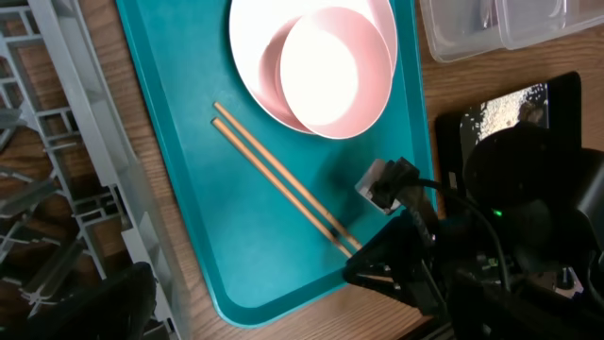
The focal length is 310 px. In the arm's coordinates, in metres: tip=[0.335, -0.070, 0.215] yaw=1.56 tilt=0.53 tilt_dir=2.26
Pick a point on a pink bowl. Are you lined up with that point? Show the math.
Pink bowl: pixel (336, 71)
Going straight down, the gripper lands at: (207, 178)
Error right in the picture ≈ 0.136 m
Error up in the picture ≈ 0.111 m
Picture right, in the arm's axes = (cos(yaw), sin(yaw)) = (cos(1.56), sin(1.56)) = (0.011, 1.000)
Picture up, in the arm's axes = (-sin(yaw), cos(yaw)) = (-1.000, 0.011)
Move = error right · picture right + error up · picture up = 0.136 · (0.011, 1.000) + 0.111 · (-1.000, 0.011) = (-0.110, 0.137) m
New position = tip + move = (0.335, -0.070) + (-0.110, 0.137) = (0.225, 0.067) m
Distance to move = √((-0.110)² + 0.137²) = 0.176 m
Lined up (within 0.02 m)? 0.176 ≥ 0.02, so no
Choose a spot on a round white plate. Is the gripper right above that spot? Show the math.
Round white plate: pixel (262, 19)
Going straight down, the gripper lands at: (207, 178)
Error right in the picture ≈ 0.052 m
Error up in the picture ≈ 0.151 m
Picture right, in the arm's axes = (cos(yaw), sin(yaw)) = (cos(1.56), sin(1.56)) = (0.011, 1.000)
Picture up, in the arm's axes = (-sin(yaw), cos(yaw)) = (-1.000, 0.011)
Move = error right · picture right + error up · picture up = 0.052 · (0.011, 1.000) + 0.151 · (-1.000, 0.011) = (-0.150, 0.054) m
New position = tip + move = (0.335, -0.070) + (-0.150, 0.054) = (0.185, -0.016) m
Distance to move = √((-0.150)² + 0.054²) = 0.159 m
Lined up (within 0.02 m)? 0.159 ≥ 0.02, so no
